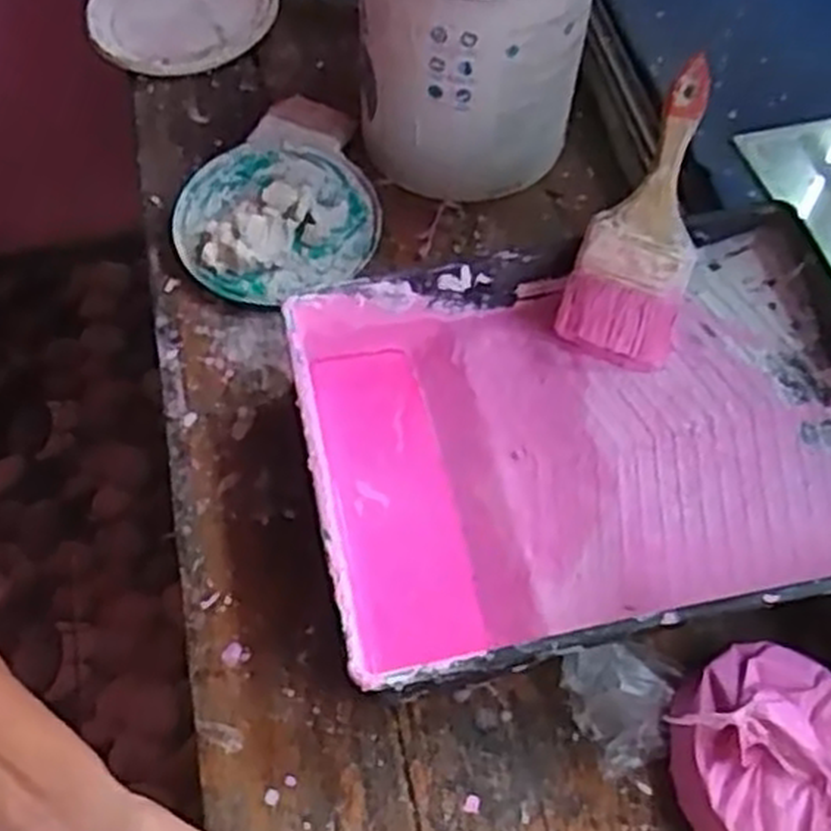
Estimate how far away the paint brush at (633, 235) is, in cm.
62.9
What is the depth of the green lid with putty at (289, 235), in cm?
75.6
